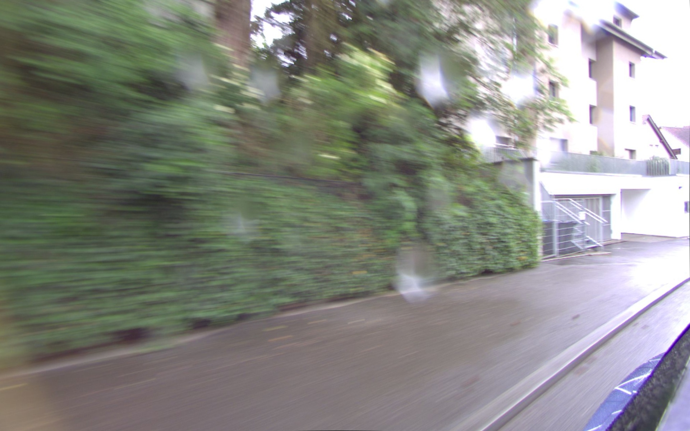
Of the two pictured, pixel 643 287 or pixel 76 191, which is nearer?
pixel 76 191

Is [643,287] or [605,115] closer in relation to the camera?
[643,287]

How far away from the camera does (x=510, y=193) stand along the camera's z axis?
29.3 ft

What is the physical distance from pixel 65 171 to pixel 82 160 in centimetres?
22

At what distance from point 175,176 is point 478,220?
20.1ft

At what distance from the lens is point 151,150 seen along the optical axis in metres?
3.28

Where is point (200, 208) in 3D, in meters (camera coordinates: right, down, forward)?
(-1.52, -0.03, 3.87)

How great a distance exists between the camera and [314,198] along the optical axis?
516 centimetres

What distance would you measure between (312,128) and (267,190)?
38.9 inches

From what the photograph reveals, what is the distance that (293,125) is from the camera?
520 cm

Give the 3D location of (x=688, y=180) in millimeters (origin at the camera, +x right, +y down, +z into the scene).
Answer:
(20106, -1719, 20610)

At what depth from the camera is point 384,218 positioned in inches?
234

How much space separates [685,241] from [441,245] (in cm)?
1745

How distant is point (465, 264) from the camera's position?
694 cm

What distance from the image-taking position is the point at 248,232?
435cm

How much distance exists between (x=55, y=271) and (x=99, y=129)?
1.71m

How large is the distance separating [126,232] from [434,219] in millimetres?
4723

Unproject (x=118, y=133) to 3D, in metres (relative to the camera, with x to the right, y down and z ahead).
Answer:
(-2.28, -0.77, 3.66)

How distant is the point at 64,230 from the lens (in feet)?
10.1

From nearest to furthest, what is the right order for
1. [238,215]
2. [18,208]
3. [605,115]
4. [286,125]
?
[18,208] → [238,215] → [286,125] → [605,115]

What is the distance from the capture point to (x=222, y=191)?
430 cm

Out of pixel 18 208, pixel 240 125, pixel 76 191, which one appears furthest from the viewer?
pixel 240 125
